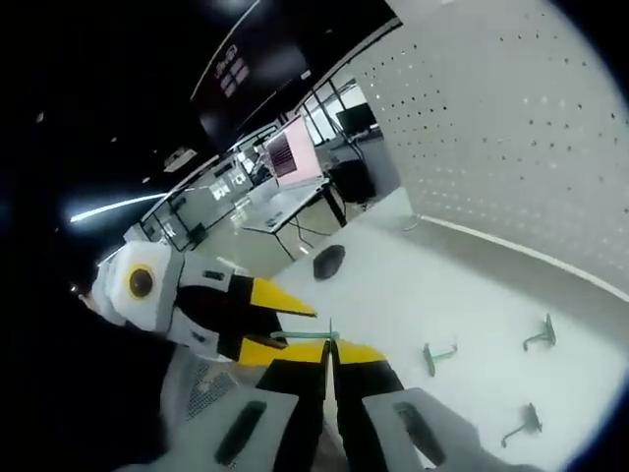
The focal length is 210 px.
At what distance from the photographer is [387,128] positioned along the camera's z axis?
13.74 inches

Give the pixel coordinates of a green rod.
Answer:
[303, 335]

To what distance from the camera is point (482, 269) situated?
25.5cm

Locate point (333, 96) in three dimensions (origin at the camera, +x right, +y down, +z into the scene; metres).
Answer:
(0.142, -3.410, 4.044)

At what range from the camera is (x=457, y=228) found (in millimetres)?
351

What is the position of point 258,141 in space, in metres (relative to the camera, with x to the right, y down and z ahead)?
(-1.872, -2.738, 4.982)

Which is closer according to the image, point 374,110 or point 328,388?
point 328,388

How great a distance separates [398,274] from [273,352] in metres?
0.274

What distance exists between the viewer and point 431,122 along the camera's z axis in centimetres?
25.5

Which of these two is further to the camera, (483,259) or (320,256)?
(320,256)

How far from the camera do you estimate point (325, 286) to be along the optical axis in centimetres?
41.8

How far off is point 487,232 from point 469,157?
0.136 meters

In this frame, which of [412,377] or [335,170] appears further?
[335,170]

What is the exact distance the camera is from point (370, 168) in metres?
2.404

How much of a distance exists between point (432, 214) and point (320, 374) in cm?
41.2

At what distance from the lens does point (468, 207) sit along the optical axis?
29.8 centimetres

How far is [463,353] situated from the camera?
0.180 m

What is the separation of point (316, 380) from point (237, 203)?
5.842m

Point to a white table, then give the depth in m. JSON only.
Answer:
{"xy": [439, 354], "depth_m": 0.198}
